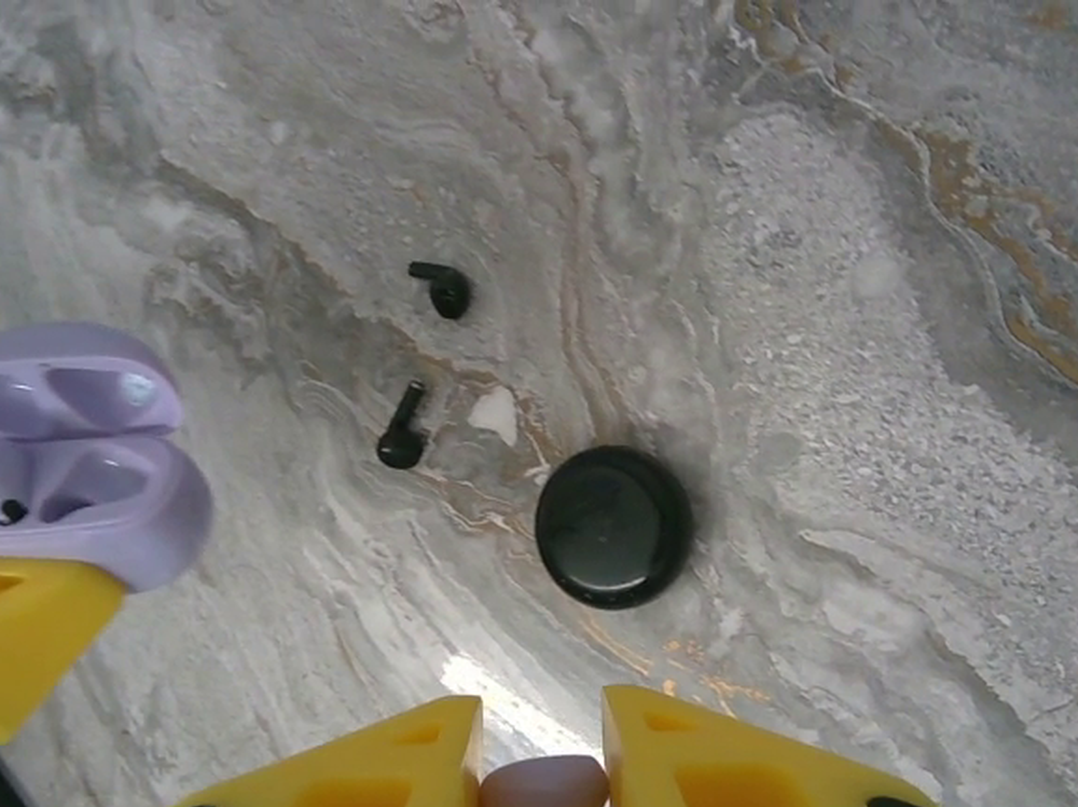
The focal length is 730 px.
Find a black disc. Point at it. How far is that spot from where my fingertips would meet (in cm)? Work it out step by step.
Where the fingertips would meet: pixel (542, 723), depth: about 9.3 cm
Black disc: pixel (614, 524), depth: about 21.2 cm
Ahead = object depth - fingertip depth = 21.2 - 9.3 = 11.9 cm
Right of the fingertips: about 2.2 cm
Down from the fingertips: about -1.3 cm
Total distance = sqrt(ahead^2 + right^2 + down^2) = sqrt(11.9^2 + 2.2^2 + (-1.3)^2) = 12.2 cm
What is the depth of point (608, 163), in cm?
24.3
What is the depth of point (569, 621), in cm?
23.7
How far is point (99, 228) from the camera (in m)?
0.39
